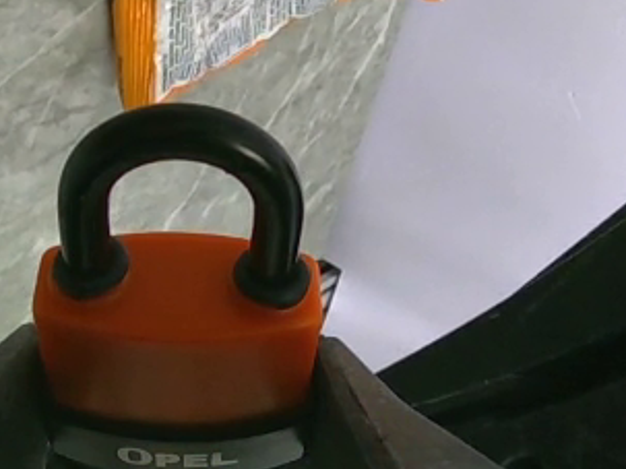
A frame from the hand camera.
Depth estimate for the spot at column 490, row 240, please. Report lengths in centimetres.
Around 72.7 cm.
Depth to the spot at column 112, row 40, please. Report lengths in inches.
Its depth is about 14.7 in.
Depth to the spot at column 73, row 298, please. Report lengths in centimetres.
About 11.4 cm.
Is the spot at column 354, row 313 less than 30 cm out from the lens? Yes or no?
no
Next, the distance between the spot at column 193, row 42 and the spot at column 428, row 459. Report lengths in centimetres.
About 30.9 cm, straight-line.
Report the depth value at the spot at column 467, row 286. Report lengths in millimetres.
Looks like 750 mm.
